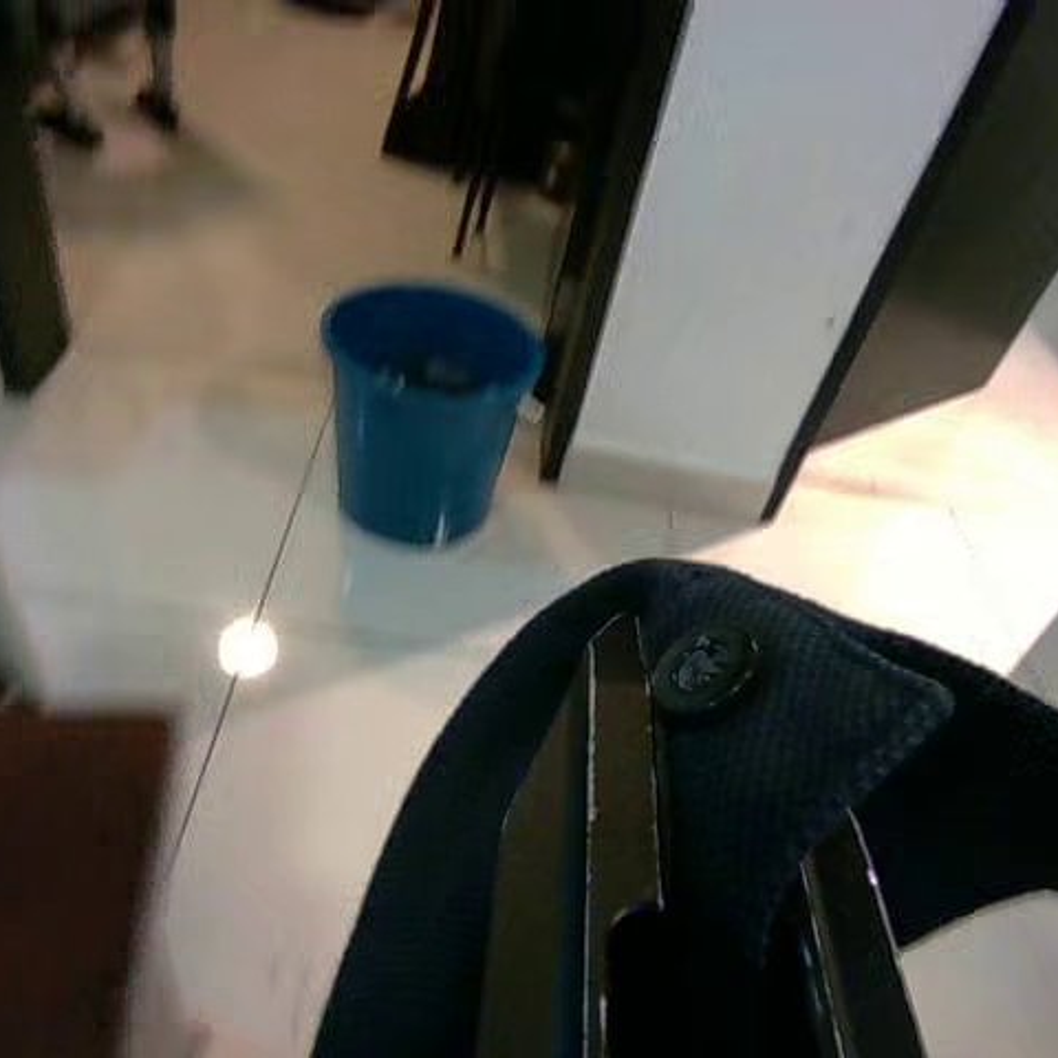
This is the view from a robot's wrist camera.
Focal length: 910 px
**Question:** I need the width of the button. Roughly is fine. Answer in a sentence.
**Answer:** To grasp the button, the gripper must open about 10 mm.

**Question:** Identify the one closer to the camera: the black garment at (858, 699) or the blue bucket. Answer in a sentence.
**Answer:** Measured from the camera, the closer of the black garment at (858, 699) and the blue bucket is the black garment.

